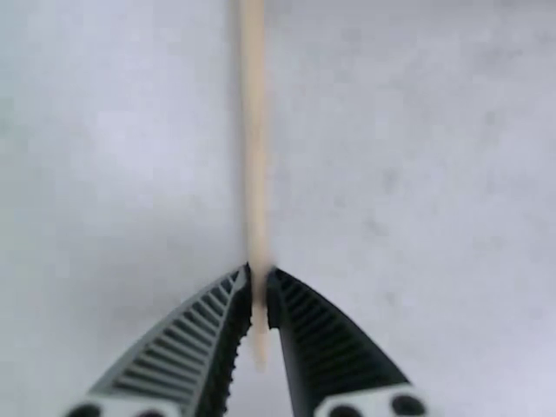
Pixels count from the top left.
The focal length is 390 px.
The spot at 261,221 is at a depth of 13 centimeters.
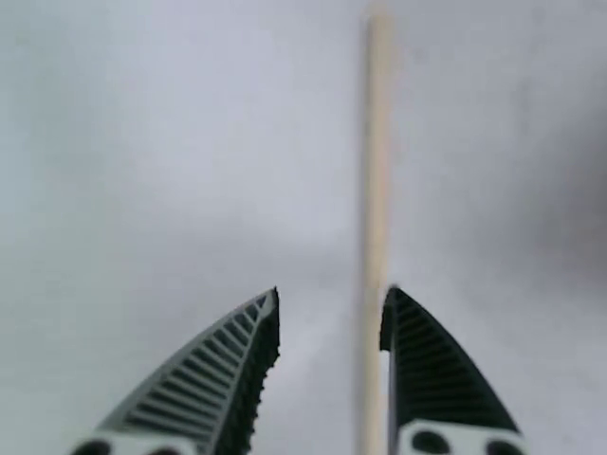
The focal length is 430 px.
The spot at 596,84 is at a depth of 12 centimeters.
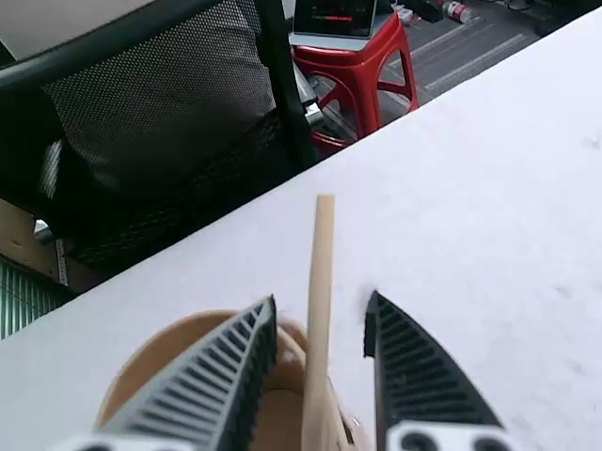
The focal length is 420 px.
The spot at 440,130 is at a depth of 43 centimeters.
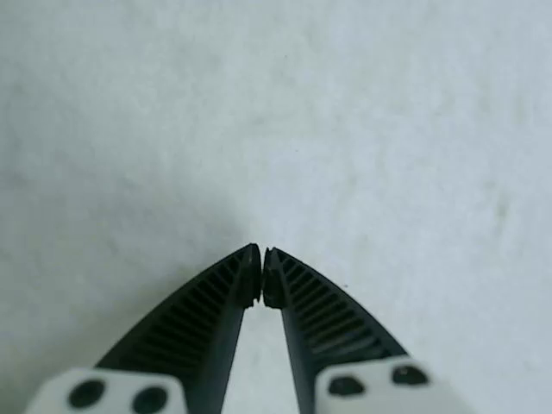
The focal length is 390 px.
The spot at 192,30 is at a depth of 14 centimeters.
